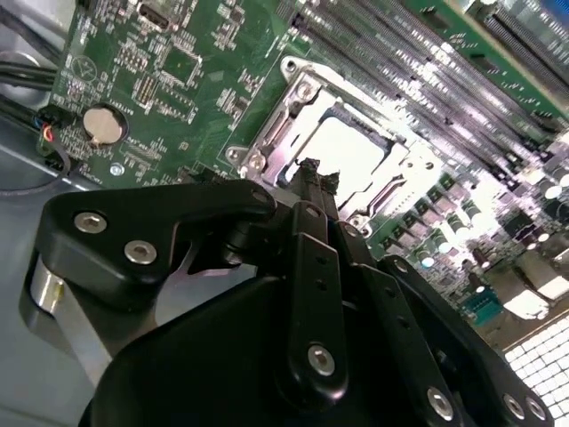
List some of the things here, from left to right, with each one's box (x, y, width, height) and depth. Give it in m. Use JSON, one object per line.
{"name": "black cable", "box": [0, 5, 61, 59], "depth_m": 0.181}
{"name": "black cable", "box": [0, 73, 53, 19], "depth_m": 0.188}
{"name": "black cable", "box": [0, 61, 57, 18], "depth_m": 0.185}
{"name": "black cable", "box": [0, 141, 71, 56], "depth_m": 0.179}

